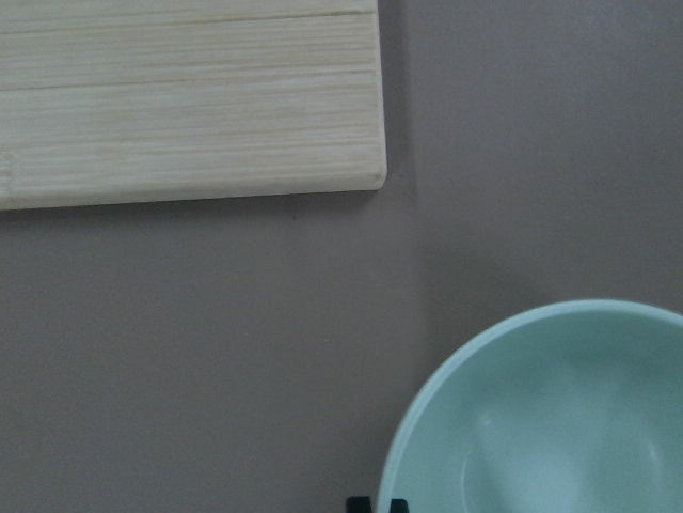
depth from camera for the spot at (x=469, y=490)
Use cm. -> 18.7 cm
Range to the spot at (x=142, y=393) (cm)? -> 19.2 cm
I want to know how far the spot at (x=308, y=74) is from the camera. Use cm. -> 18.5 cm
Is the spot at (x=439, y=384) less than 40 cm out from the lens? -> yes
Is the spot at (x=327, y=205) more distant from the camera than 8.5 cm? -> yes
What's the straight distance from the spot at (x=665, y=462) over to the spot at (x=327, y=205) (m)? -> 0.158 m
